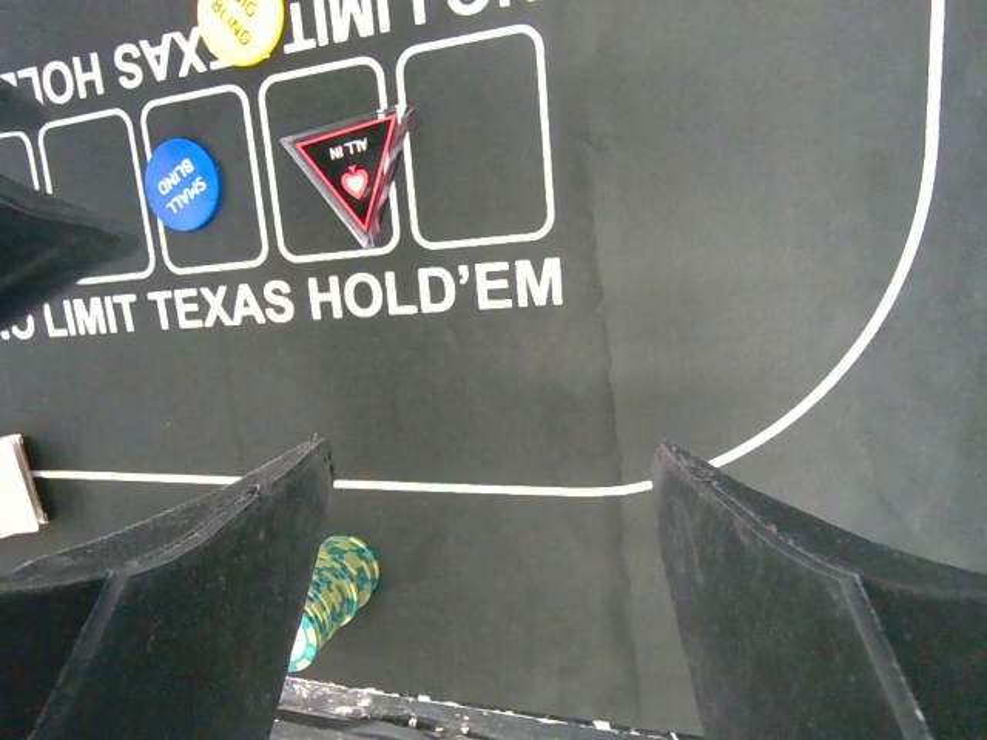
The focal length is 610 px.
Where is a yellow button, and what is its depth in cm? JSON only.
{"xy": [241, 30], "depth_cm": 30.4}
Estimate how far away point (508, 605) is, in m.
0.327
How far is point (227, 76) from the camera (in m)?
0.315
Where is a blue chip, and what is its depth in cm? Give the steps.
Position in the image: (182, 185)
Endpoints: (183, 139), (183, 230)
Size in the image = 230 - 139 = 91 px
Real size ≈ 4.9 cm
Depth = focal length * real size / size in the image = 610 * 4.9 / 91 = 32.8 cm
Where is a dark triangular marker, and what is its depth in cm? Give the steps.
Position in the image: (347, 158)
Endpoints: (344, 122), (375, 237)
Size in the image = sqrt((375 - 344)^2 + (237 - 122)^2) = 119 px
Real size ≈ 5.7 cm
Depth = focal length * real size / size in the image = 610 * 5.7 / 119 = 29.2 cm
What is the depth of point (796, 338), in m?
0.261
